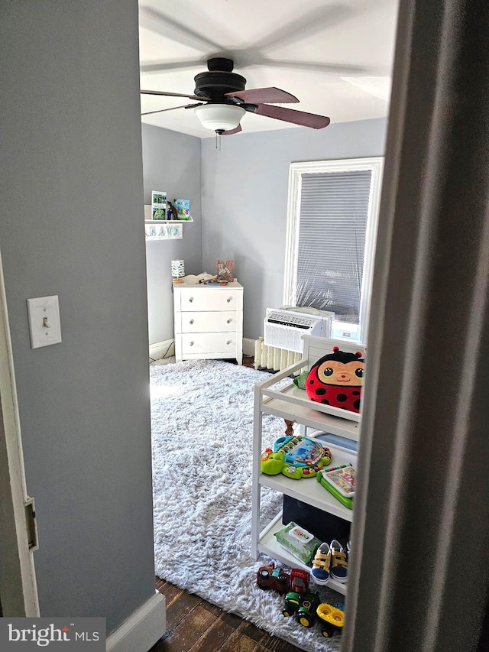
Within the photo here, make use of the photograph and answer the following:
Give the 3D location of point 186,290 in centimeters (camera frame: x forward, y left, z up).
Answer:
(412, 57, 35)

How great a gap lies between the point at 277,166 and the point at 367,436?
386cm

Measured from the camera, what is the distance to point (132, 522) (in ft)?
4.45

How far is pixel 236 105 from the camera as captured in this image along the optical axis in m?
2.27

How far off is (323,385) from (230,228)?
321 centimetres

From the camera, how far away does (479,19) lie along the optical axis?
50 cm

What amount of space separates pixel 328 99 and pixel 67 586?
3134 millimetres

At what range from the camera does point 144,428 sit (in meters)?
1.35

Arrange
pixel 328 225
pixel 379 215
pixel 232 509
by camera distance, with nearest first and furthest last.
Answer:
pixel 379 215 → pixel 232 509 → pixel 328 225

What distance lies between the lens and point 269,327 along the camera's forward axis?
3967mm

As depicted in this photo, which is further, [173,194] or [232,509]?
[173,194]

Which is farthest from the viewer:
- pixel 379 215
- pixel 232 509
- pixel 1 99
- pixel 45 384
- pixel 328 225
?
pixel 328 225

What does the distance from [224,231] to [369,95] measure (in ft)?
6.99

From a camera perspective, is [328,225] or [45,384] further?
[328,225]

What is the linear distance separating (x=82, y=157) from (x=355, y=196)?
316 centimetres

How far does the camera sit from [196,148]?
14.7 feet

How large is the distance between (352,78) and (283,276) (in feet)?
6.79

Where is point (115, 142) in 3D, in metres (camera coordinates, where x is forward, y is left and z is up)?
(1.10, 0.34, 0.49)

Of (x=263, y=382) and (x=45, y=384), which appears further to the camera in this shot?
(x=263, y=382)

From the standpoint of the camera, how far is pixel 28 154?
916 millimetres

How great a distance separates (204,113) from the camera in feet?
7.57

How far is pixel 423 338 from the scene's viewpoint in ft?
1.85

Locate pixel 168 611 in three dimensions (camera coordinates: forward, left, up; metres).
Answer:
(1.62, 0.30, -1.11)
